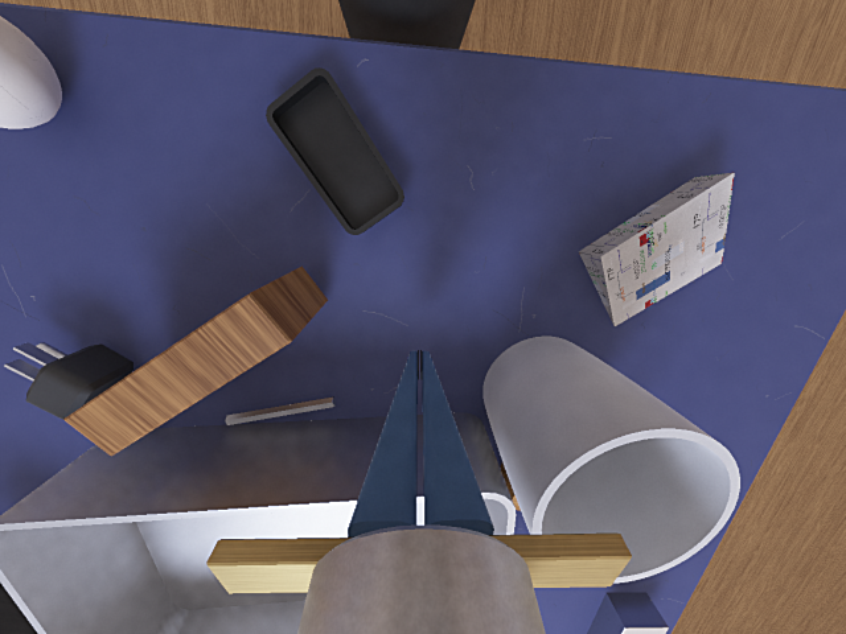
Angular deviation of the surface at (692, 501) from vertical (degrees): 0
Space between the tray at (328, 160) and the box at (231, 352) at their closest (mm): 35
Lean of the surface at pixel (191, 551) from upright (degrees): 90
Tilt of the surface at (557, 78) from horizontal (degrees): 0
